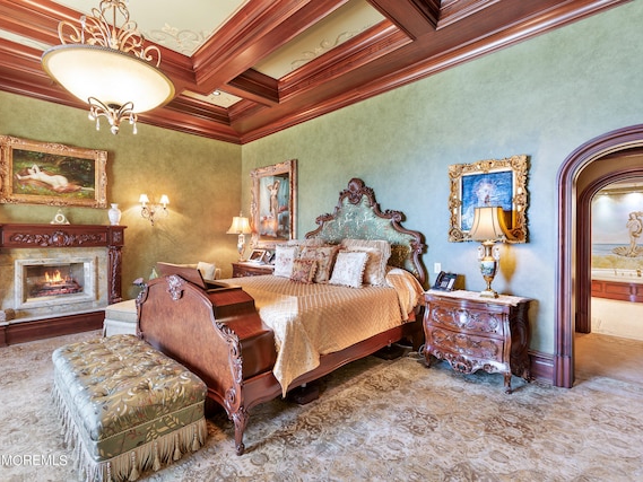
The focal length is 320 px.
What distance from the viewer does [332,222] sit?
481 cm

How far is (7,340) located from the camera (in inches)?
155

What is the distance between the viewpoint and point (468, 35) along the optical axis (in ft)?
10.7

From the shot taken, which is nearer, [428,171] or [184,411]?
[184,411]

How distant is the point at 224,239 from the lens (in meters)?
6.33

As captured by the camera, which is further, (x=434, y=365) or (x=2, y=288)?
(x=2, y=288)

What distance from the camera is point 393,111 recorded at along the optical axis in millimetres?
4126

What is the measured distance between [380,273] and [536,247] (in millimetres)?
1532

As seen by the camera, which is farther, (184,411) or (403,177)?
(403,177)

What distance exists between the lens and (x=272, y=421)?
231cm

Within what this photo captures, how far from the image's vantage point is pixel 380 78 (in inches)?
163

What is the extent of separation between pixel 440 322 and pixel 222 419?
215 centimetres

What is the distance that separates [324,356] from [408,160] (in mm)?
2627

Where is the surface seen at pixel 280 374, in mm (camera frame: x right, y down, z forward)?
(-279, 915, 2169)

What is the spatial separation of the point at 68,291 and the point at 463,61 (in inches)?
236

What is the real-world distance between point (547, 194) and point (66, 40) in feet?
17.4

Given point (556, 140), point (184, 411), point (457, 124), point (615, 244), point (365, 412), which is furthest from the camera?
point (615, 244)

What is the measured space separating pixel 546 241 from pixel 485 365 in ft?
4.30

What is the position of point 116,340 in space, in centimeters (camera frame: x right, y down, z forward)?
(-166, 81, 256)

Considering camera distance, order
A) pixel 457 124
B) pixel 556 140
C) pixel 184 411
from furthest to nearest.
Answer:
pixel 457 124 > pixel 556 140 > pixel 184 411

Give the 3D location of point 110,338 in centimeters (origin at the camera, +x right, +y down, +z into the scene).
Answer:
(-175, 81, 261)

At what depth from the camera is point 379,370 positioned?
3.21 meters

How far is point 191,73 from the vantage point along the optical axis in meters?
4.12
